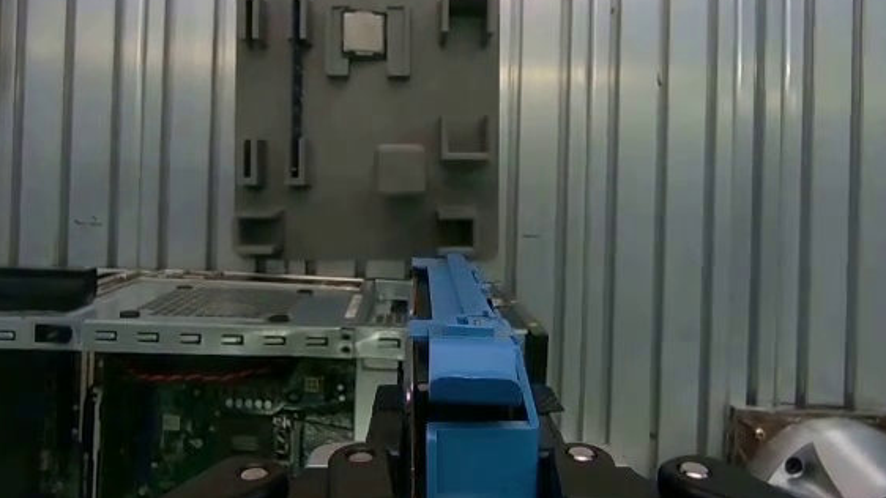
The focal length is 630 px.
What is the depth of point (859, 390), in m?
0.501
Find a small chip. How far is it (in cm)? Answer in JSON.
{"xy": [363, 33], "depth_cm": 48.3}
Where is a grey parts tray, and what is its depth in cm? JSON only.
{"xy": [366, 128], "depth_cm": 49.1}
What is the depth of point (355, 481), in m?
0.102
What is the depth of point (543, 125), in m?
0.502
